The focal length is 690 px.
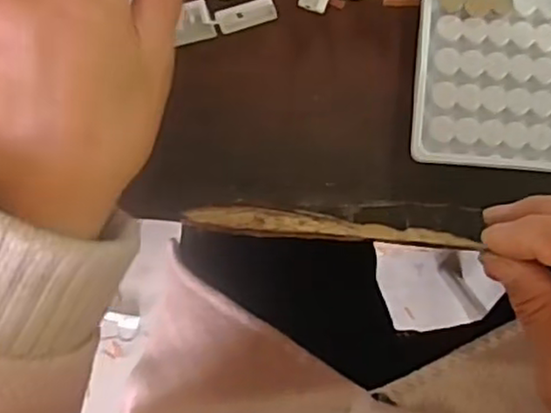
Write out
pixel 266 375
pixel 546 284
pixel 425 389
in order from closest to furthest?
1. pixel 546 284
2. pixel 425 389
3. pixel 266 375

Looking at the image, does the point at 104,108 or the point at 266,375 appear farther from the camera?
the point at 266,375

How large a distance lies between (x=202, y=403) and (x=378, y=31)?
26.9 centimetres

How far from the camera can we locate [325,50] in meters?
0.336

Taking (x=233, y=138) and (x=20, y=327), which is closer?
(x=20, y=327)

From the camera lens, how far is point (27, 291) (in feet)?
0.839

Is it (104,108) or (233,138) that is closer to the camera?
(104,108)

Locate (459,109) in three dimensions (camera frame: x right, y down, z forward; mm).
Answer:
(85, -45, 310)

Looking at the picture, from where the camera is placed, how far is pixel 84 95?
24.6 cm

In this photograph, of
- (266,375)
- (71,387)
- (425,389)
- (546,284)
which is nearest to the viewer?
(546,284)

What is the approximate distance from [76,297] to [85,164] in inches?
1.96

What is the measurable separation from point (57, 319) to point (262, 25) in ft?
0.529

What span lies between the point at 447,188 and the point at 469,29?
0.263 ft

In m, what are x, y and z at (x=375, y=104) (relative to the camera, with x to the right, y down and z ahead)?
(0.050, -0.051, 0.338)

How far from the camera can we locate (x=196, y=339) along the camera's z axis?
1.567 ft

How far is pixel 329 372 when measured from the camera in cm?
43.8

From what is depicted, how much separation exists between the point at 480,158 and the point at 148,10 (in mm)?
158

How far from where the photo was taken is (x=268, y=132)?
336 mm

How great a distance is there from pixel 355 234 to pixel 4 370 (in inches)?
6.12

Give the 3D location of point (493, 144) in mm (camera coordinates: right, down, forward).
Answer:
(102, -29, 309)

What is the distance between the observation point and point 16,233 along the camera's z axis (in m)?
0.246

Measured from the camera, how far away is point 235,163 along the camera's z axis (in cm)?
33.6

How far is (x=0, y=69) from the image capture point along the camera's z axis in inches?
9.62
